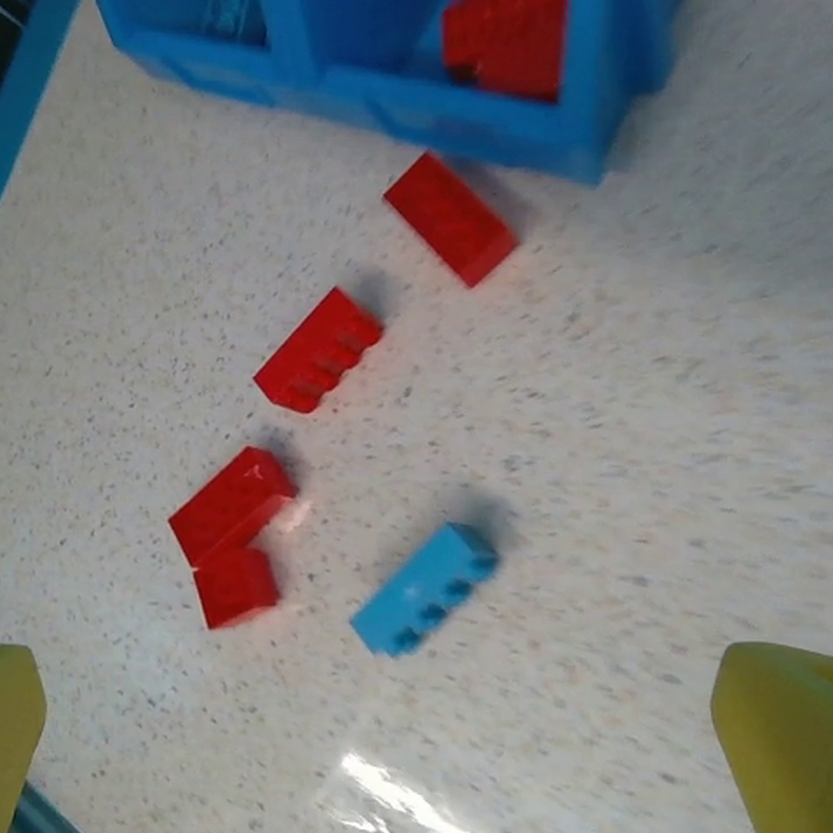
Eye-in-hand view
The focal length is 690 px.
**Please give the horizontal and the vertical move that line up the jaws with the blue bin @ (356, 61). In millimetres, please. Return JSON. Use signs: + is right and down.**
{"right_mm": -7, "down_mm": -85}

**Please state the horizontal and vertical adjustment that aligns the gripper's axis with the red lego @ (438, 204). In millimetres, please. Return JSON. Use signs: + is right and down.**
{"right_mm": 32, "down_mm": -23}

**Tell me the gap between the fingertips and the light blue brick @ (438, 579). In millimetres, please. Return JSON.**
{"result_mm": 195}

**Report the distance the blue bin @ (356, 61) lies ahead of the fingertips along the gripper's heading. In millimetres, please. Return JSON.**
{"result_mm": 319}

